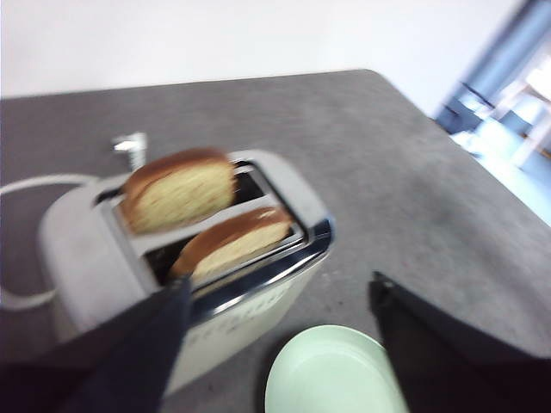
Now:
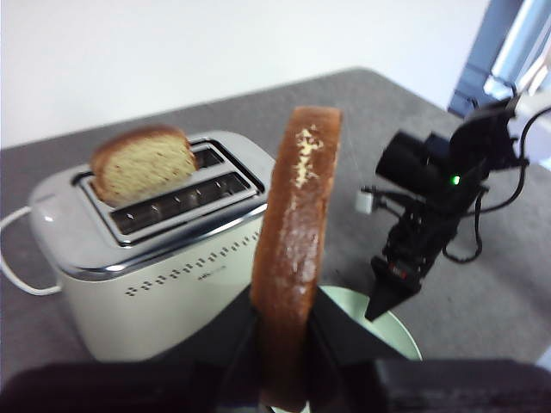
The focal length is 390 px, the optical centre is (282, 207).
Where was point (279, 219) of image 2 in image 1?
moved
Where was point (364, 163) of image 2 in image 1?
[370, 179]
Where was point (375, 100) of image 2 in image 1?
[383, 110]
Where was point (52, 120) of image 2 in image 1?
[39, 79]
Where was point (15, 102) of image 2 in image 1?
out of view
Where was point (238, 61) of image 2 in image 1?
[255, 44]
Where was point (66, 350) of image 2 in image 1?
hidden
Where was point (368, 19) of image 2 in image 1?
[390, 22]
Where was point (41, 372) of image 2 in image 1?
on the gripper
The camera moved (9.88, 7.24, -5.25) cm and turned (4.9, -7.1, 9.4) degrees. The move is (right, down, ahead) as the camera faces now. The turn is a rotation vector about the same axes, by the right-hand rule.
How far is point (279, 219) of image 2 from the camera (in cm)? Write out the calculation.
In image 1: it moved, so can't triangulate
Estimated depth ~ 9.7 cm
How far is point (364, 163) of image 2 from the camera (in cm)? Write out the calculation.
In image 1: (370, 179)
Lens distortion: small
With the camera's turn undone = (370, 179) rotated by (-4.9, 7.1, -9.4) degrees = (419, 193)
Disparity in x = 419 - 364 = 55 px
Pixels from centre = 419 - 282 = 137 px
Depth = (focal length * move right - pixels from centre * move ahead) / disparity = (390 * 9.88 - 137 * (-5.25)) / 55 = (3853.2 - (-719.25)) / 55 = 4572.45 / 55 = 83.1 cm
